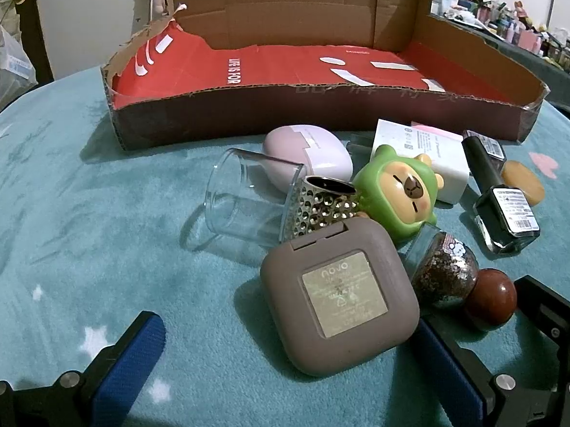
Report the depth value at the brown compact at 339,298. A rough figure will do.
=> The brown compact at 339,298 sits about 9 centimetres away.
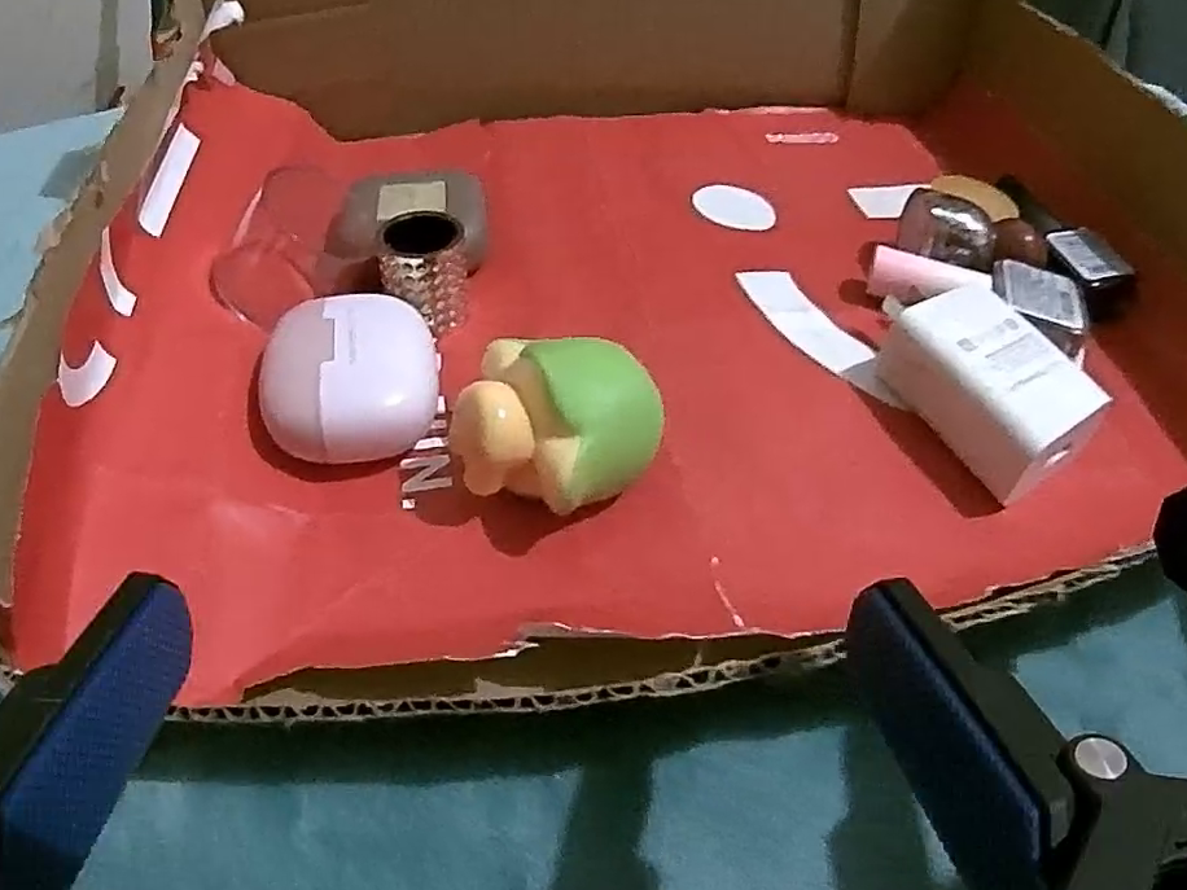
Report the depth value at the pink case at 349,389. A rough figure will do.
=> The pink case at 349,389 sits about 19 centimetres away.
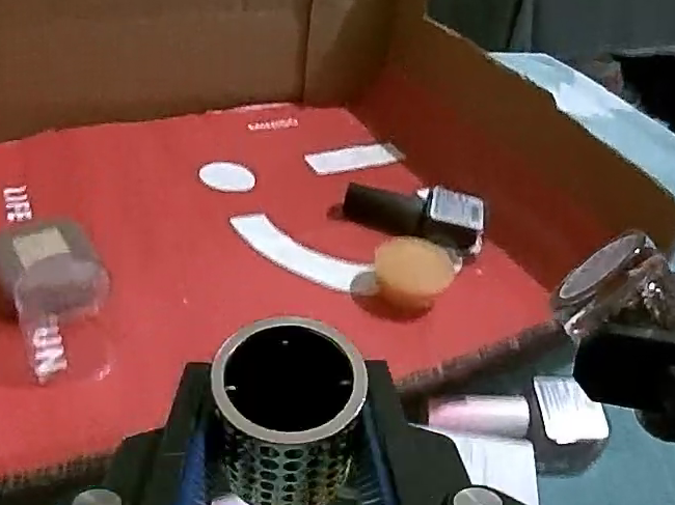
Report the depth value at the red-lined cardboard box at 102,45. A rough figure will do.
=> The red-lined cardboard box at 102,45 sits about 37 centimetres away.
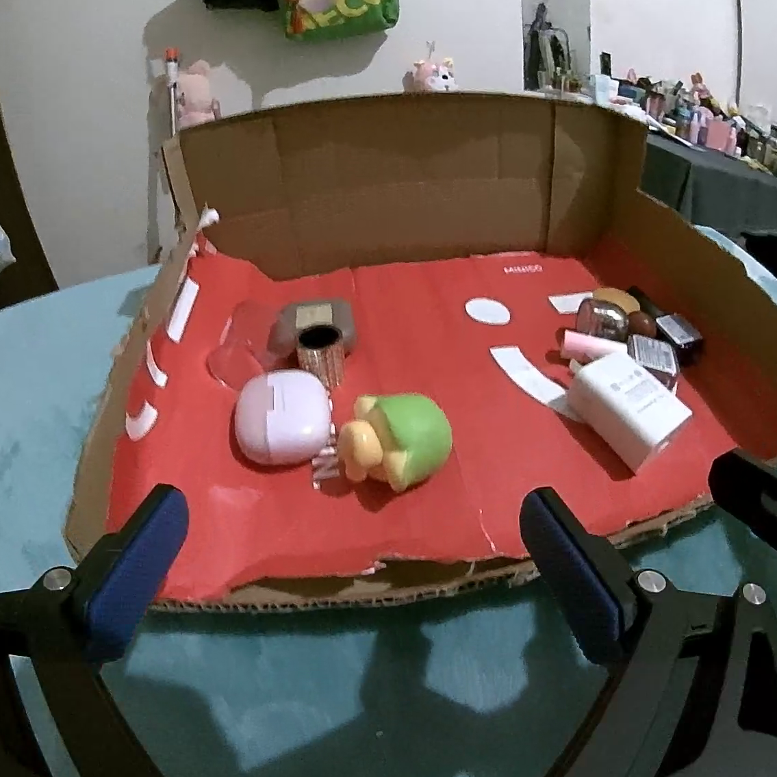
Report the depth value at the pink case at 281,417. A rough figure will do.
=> The pink case at 281,417 sits about 19 centimetres away.
